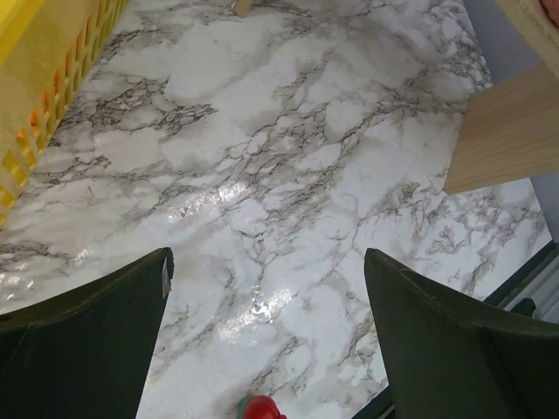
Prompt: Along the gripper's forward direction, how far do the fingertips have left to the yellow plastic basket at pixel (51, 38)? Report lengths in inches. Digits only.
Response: 3.7

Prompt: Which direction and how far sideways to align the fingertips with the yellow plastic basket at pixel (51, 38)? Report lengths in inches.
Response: left 4.3

